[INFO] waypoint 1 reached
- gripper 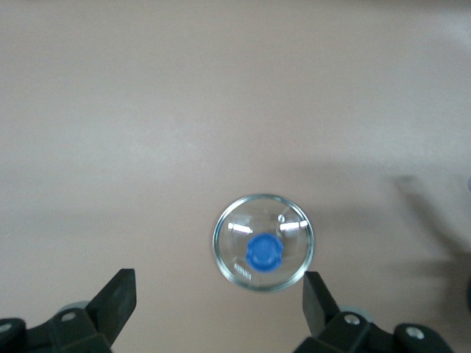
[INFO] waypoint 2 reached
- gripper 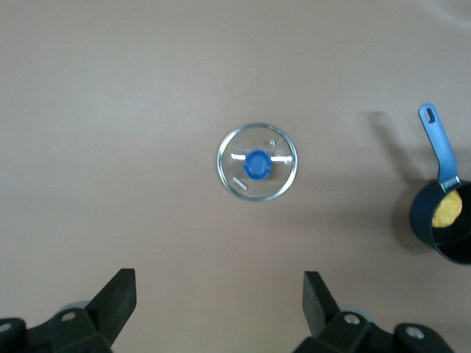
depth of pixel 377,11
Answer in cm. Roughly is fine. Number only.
58

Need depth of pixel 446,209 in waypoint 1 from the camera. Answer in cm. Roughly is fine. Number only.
48

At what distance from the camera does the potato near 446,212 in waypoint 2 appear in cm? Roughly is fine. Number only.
59

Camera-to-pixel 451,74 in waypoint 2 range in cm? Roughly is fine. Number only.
59

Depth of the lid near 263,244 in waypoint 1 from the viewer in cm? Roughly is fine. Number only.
44

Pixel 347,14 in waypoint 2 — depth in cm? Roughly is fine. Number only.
58

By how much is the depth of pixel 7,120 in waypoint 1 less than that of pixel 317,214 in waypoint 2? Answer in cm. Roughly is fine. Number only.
15

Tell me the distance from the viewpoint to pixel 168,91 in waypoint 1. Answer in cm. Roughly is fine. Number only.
48

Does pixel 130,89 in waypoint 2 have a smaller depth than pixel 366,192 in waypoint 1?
No

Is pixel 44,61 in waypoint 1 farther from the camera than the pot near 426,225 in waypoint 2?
No

